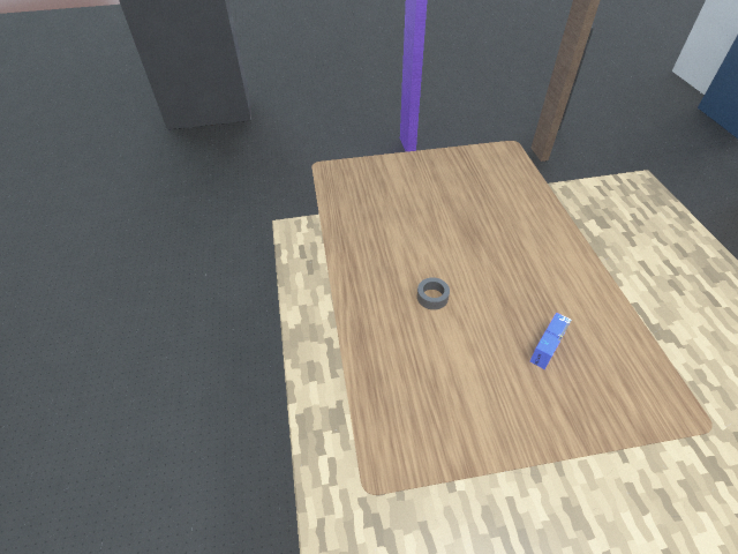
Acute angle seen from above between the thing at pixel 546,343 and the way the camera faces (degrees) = 37
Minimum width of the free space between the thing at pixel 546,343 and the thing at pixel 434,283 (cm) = 14.2
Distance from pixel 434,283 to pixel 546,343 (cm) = 18.4
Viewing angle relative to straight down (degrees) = 42
